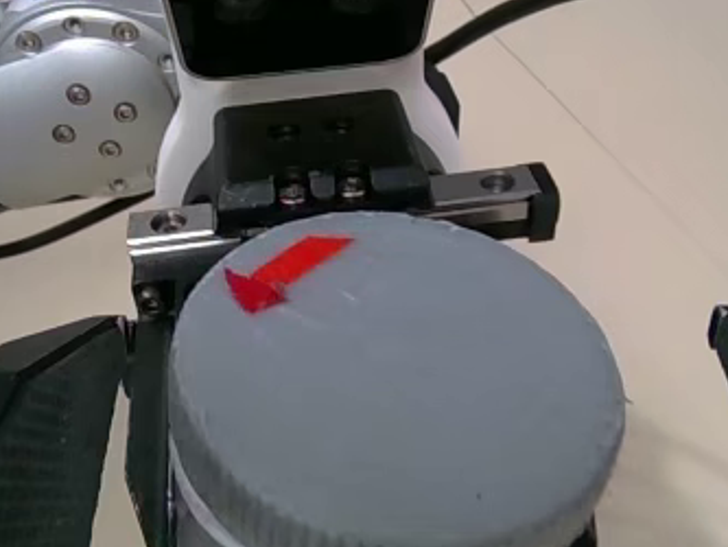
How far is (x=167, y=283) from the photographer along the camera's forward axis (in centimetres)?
14.8

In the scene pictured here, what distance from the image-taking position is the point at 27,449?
73 mm

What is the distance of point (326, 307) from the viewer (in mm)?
90

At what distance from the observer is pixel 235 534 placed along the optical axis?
0.08m

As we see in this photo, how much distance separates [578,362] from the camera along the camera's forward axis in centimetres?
8.9

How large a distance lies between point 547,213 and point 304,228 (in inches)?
2.53

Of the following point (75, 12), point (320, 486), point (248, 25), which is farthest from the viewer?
point (75, 12)

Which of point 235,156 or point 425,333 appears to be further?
point 235,156

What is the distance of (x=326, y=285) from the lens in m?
0.09

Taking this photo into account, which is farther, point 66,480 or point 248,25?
point 248,25

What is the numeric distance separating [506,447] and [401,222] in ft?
0.10

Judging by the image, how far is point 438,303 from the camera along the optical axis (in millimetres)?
91

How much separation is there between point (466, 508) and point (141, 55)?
0.549ft

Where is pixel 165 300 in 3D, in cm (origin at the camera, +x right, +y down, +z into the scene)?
(-3.5, 0.5, 15.0)

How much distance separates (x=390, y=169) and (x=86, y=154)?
11.4 cm

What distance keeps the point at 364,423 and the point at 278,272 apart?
0.02 metres

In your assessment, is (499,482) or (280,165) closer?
(499,482)

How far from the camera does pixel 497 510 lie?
7.6cm

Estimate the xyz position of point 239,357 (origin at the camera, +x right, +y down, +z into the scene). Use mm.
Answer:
(-13, 8, 86)

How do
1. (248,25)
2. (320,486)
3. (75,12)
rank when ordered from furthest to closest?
(75,12)
(248,25)
(320,486)

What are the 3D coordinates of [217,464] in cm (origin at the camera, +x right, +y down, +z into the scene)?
(-1.4, 1.8, 8.0)

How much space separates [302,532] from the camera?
0.07 metres
